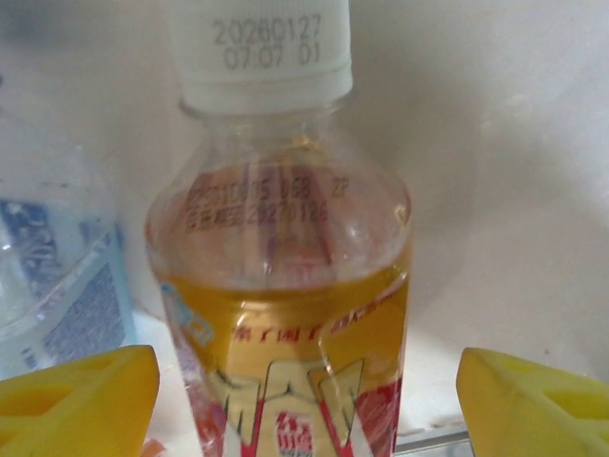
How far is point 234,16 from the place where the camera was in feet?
0.289

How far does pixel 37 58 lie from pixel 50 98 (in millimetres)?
10

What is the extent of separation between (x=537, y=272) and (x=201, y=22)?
0.121 meters

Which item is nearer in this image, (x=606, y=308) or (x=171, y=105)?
(x=171, y=105)

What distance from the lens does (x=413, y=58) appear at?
90mm

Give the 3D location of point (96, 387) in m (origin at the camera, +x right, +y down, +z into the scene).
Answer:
(-0.038, 0.029, 0.069)

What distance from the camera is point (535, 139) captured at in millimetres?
98

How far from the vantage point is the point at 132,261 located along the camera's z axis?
5.26 inches

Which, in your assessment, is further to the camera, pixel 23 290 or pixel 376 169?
pixel 23 290

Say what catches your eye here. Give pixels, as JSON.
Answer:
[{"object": "part-filled tea bottle", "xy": [286, 286]}, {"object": "blue-labelled bottle", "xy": [62, 278]}]

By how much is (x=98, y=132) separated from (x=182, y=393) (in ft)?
0.412

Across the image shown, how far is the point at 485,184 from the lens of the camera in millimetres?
106

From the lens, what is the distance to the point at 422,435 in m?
0.182

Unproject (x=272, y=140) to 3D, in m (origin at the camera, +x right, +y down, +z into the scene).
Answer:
(-0.008, -0.022, 0.098)

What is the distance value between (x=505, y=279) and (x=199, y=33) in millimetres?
115

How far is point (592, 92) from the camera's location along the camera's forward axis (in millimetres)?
90

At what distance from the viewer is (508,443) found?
0.074 meters

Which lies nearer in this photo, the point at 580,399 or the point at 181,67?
the point at 580,399
